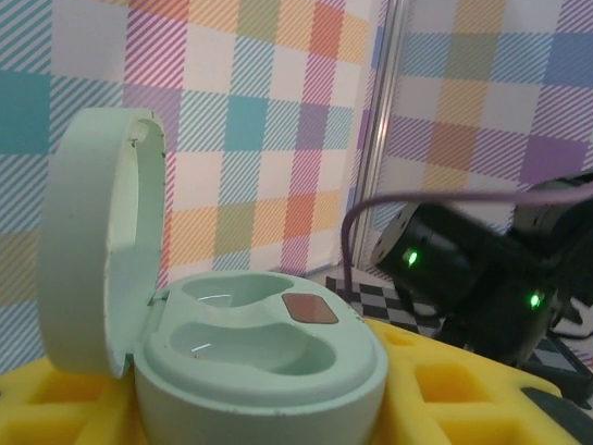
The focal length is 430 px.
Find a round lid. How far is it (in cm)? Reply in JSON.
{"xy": [101, 224], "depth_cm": 5.4}
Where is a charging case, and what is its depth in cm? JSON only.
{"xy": [261, 382], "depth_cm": 5.3}
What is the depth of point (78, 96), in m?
0.492
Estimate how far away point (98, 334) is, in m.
0.055
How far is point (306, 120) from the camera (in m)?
0.798
